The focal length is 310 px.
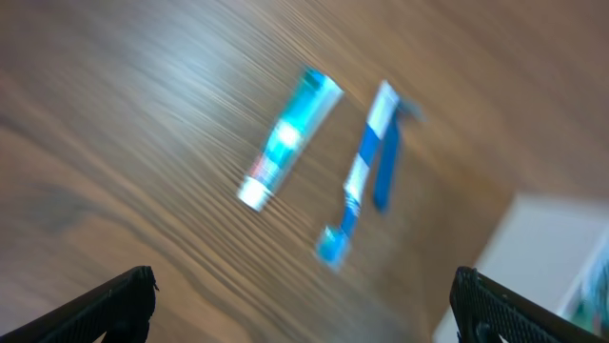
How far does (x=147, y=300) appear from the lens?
0.302 ft

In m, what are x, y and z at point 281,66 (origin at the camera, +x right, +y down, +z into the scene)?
(-0.023, -0.105, 0.305)

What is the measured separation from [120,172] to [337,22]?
25.7cm

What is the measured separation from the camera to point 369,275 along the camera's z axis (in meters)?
0.32

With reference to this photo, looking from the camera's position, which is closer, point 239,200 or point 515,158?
point 239,200

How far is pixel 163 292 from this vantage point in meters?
0.29

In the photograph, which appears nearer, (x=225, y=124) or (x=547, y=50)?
(x=225, y=124)

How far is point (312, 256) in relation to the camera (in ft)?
1.03

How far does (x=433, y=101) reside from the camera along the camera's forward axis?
32.7cm

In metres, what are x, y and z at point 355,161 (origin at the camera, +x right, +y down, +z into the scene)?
(0.052, -0.011, 0.317)

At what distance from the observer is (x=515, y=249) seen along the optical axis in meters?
0.31

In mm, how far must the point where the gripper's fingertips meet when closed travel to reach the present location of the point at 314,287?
234

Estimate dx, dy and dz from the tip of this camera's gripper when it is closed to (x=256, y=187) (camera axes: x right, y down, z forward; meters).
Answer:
(-0.046, -0.019, 0.208)

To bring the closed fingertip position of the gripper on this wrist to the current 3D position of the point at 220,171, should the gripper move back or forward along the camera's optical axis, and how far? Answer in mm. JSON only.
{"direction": "forward", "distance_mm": 203}

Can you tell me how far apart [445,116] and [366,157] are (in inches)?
3.88

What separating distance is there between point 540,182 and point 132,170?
17.07 inches

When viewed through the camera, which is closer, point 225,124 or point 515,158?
point 225,124

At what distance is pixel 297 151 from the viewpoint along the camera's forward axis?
30.8cm

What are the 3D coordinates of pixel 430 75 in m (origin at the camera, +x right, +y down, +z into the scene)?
(0.133, -0.103, 0.327)

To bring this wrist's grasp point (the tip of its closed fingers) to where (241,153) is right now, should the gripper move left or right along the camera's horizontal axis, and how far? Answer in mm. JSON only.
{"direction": "left", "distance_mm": 61}

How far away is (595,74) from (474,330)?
42.6 cm

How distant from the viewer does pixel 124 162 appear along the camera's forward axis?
0.29 m

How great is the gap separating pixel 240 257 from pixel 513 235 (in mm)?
282

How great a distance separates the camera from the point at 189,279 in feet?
0.97

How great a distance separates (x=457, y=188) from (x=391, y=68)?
0.15m
